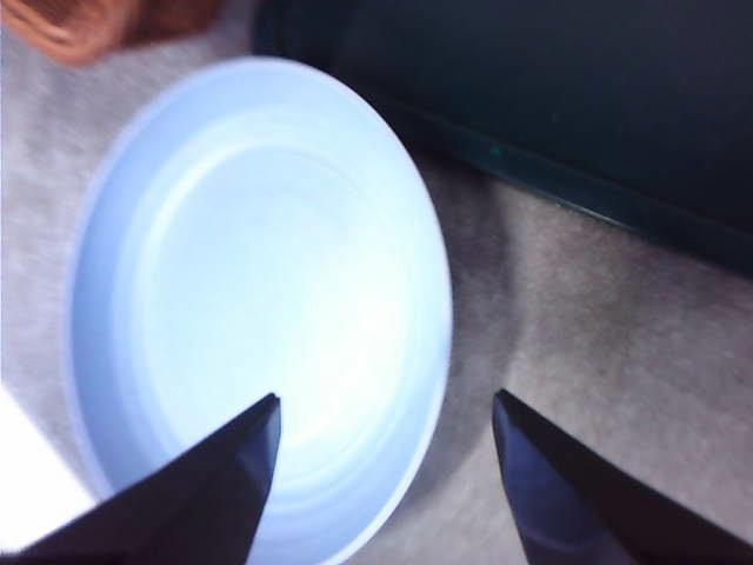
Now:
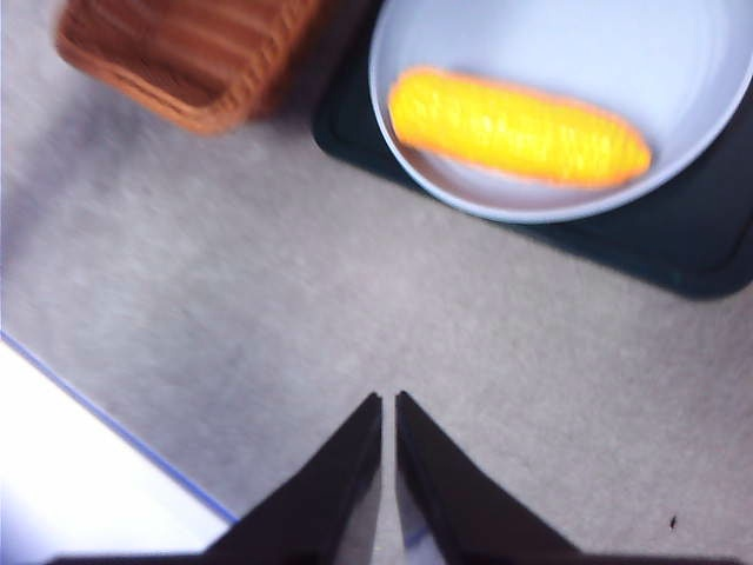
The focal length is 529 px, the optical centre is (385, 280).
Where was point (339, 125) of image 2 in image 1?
[291, 37]
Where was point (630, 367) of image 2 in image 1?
out of view
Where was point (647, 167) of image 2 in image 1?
out of view
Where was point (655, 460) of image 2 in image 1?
out of view
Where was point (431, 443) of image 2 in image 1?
on the gripper
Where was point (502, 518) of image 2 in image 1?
on the gripper
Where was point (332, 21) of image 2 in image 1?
out of view
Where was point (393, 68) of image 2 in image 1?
out of view
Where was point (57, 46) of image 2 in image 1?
out of view
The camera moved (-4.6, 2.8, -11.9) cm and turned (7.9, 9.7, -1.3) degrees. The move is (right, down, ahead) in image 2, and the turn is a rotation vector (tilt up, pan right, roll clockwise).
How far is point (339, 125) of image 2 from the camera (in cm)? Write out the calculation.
Same point in image 1: (291, 37)
Lens distortion: small
Without the rotation = (291, 37) rotated by (-7.9, -9.7, 1.3) degrees = (207, 109)
Shift in x = 207 − 339 = -132 px
Pixels from centre = 207 − 385 = -178 px
Depth = (focal length × move right − pixels from centre × move ahead) ÷ shift = (529 × (-4.6) − (-178) × (-11.9)) ÷ (-132) = (-2433.4 − 2118.2) ÷ (-132) = -4551.6 ÷ (-132) = 34.5 cm
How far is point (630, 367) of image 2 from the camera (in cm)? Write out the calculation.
Same point in image 1: out of view, so can't triangulate
Estimated depth ≈ 26.4 cm
